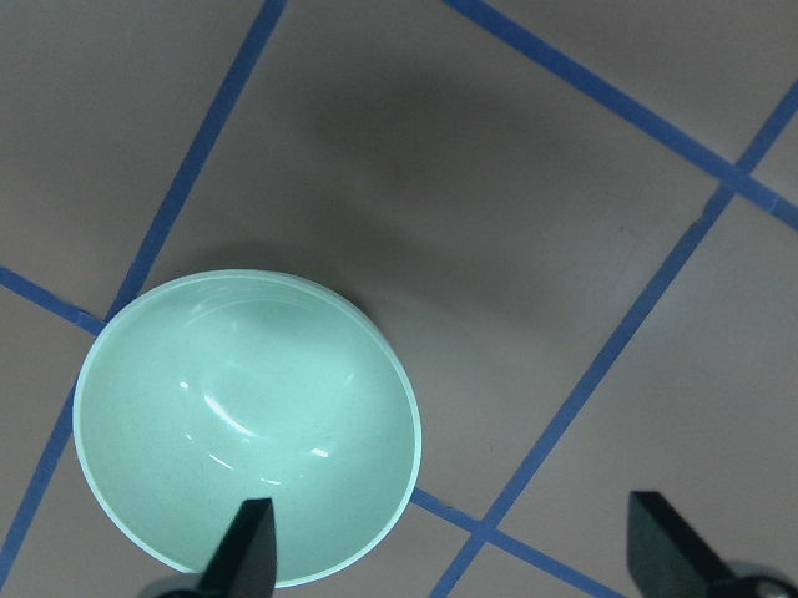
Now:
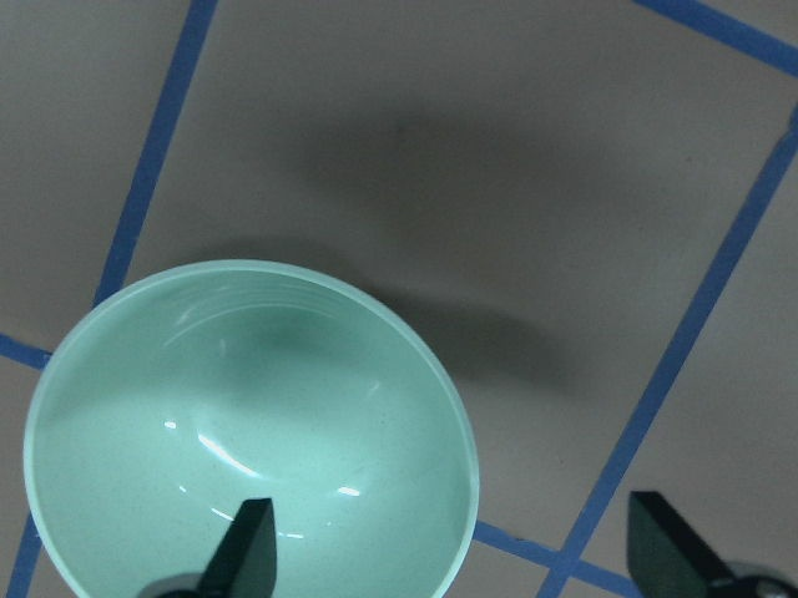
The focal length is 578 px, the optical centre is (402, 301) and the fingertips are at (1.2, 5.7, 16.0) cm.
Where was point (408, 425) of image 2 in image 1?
[372, 407]
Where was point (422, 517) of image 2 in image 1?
[372, 480]
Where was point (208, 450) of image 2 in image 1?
[210, 407]
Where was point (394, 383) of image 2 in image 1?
[365, 373]
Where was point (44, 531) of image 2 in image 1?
[82, 455]
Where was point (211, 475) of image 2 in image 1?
[209, 427]
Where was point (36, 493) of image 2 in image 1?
[80, 429]
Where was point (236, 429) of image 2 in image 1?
[233, 392]
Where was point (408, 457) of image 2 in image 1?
[368, 432]
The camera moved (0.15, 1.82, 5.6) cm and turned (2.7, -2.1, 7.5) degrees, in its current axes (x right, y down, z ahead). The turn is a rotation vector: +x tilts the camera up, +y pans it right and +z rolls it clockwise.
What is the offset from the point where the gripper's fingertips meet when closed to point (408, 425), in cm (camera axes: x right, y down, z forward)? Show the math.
Match in image 1: (372, 407)
Lens distortion: small
Without the rotation = (372, 407) rotated by (-2.7, 2.1, -7.5) degrees = (409, 437)
Shift in y = 437 − 425 = 12 px
Pixels from centre = 437 − 301 = 136 px
Depth = (focal length × move down − pixels from centre × move ahead) / shift = (578 × 1.82 − 136 × 5.6) / 12 = (1051.96 − 761.6) / 12 = 290.36 / 12 = 24.2 cm
Right of the camera = (x − centre x) × depth / focal length = (408 − 402) × 24.2 / 578 = 0.3 cm
Down from the camera = (y − centre y) × depth / focal length = (425 − 301) × 24.2 / 578 = 5.2 cm
Offset = (right, down, depth) − fingertips = (0.3, 5.2, 24.2) − (1.2, 5.7, 16.0) = (-0.9, -0.5, 8.2) cm
Would the fingertips close on that exact spot? no
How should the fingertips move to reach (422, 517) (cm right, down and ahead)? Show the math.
Match in image 1: (372, 480)
Lens distortion: small
Without the rotation = (372, 480) rotated by (-2.7, 2.1, -7.5) degrees = (419, 511)
Shift in y = 511 − 517 = -6 px, too small to triangulate
Estimated depth ≈ 21.8 cm
Right of the camera = (x − centre x) × depth / focal length = (422 − 402) × 21.8 / 578 = 0.8 cm
Down from the camera = (y − centre y) × depth / focal length = (517 − 301) × 21.8 / 578 = 8.1 cm
Offset = (right, down, depth) − fingertips = (0.8, 8.1, 21.8) − (1.2, 5.7, 16.0) = (-0.4, 2.4, 5.8) cm
Would the fingertips close on that exact spot? no
